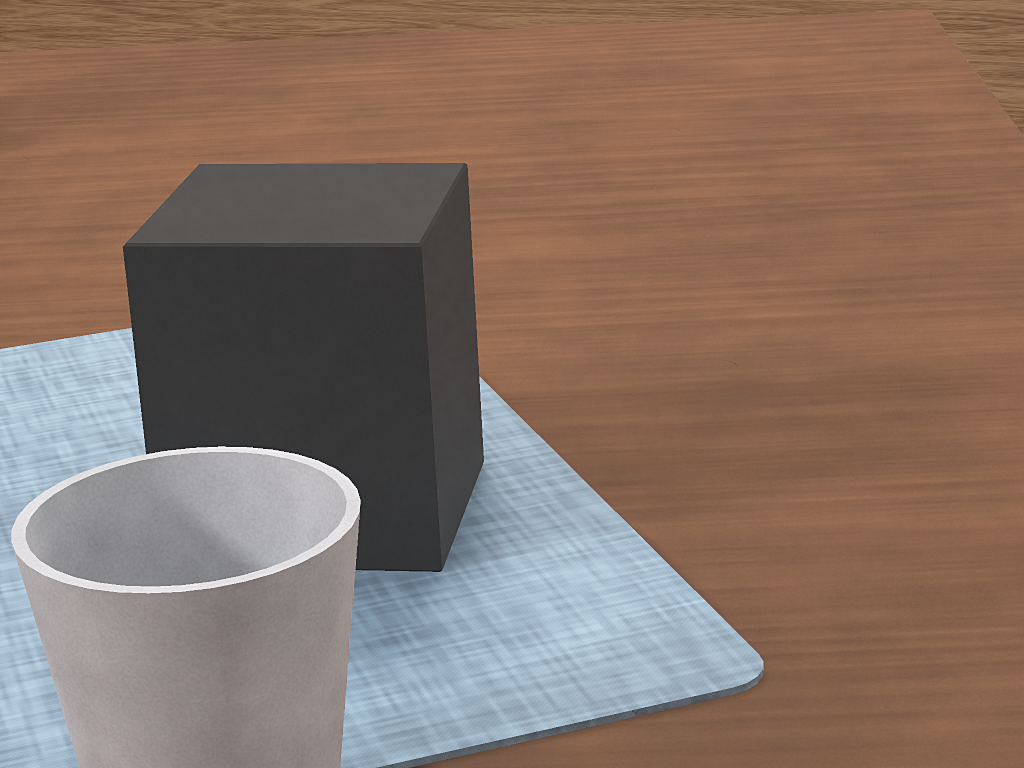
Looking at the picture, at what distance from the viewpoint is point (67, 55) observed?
1278mm

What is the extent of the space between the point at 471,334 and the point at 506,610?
0.335 ft

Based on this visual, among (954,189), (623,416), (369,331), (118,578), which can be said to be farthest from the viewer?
(954,189)

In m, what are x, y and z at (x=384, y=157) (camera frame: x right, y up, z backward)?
(-0.057, 0.102, -1.062)

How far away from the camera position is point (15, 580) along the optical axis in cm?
66.9

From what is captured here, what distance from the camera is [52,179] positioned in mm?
1054

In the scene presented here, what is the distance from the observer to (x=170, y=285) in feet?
2.098

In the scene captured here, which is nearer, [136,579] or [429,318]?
[136,579]

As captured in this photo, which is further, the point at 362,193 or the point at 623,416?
the point at 623,416

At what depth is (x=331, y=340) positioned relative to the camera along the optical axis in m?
0.639

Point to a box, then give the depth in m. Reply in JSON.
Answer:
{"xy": [321, 334], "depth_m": 0.639}

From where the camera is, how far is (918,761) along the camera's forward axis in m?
0.559

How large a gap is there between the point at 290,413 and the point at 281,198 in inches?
2.52

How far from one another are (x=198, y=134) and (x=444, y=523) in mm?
494

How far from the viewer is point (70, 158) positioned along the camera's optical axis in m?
1.085

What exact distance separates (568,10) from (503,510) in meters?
2.812

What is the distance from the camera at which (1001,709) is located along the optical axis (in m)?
0.580

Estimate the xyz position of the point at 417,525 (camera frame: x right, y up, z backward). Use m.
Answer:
(-0.026, -0.039, -0.656)
